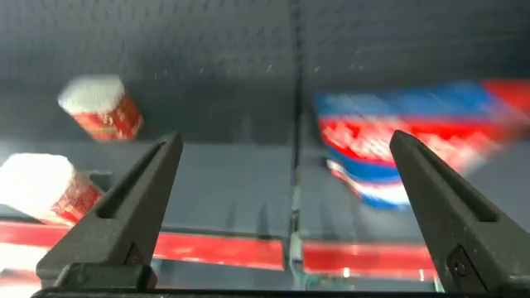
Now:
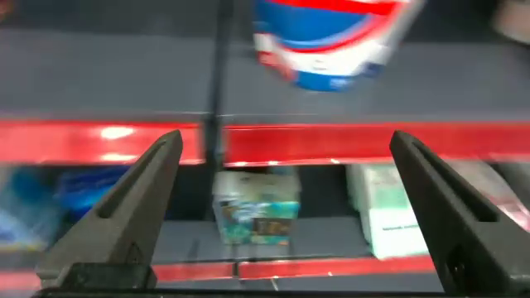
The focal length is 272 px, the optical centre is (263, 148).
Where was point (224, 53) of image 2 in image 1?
[300, 161]
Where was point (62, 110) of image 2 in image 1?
[184, 220]
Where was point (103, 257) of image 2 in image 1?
on the gripper
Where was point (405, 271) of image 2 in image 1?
out of view
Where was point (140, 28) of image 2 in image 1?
[231, 131]
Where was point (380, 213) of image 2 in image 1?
hidden
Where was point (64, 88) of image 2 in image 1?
[183, 198]
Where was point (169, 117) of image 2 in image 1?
[258, 232]
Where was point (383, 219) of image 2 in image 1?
hidden
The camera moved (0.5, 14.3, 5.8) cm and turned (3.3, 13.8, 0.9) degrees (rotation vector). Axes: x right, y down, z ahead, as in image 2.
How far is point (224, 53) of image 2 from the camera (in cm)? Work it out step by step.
Match in image 1: (300, 161)
Lens distortion: small
With the camera's turn undone = (300, 161) rotated by (-3.3, -13.8, -0.9) degrees = (234, 177)
Parallax in y = 177 - 53 = 124 px
Pixels from centre = 177 - 148 = 29 px
Depth = (focal length * move down - pixels from centre * move ahead) / parallax = (272 * 14.3 - 29 * 5.8) / 124 = (3889.6 - 168.2) / 124 = 3721.4 / 124 = 30.0 cm
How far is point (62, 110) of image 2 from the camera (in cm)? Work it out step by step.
Match in image 1: (184, 220)
Lens distortion: small
With the camera's turn undone = (184, 220) rotated by (-3.3, -13.8, -0.9) degrees = (105, 248)
Parallax in y = 248 - 110 = 138 px
Pixels from centre = 248 - 148 = 100 px
Depth = (focal length * move down - pixels from centre * move ahead) / parallax = (272 * 14.3 - 100 * 5.8) / 138 = (3889.6 - 580) / 138 = 3309.6 / 138 = 24.0 cm
